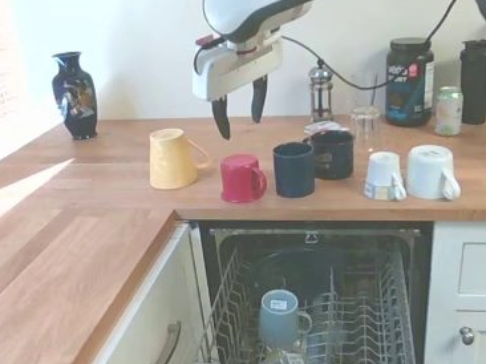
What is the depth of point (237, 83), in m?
0.922
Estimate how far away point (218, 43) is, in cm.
86.8
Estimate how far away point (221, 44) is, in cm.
87.5
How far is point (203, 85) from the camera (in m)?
0.870
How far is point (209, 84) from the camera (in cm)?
87.0
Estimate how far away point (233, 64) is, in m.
0.900
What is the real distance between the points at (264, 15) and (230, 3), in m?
0.052
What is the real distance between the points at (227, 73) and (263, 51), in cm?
9.6
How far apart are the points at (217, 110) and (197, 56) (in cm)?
12.6
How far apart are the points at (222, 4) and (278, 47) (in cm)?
26.6
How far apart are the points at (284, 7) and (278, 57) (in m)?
0.309
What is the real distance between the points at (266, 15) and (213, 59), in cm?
18.3
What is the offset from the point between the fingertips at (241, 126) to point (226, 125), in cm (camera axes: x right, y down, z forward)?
-2.4, 0.3, -5.4
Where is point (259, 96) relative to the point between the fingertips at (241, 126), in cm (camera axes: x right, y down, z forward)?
3.6, -5.6, -1.3
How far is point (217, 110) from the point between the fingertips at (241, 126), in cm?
8.1
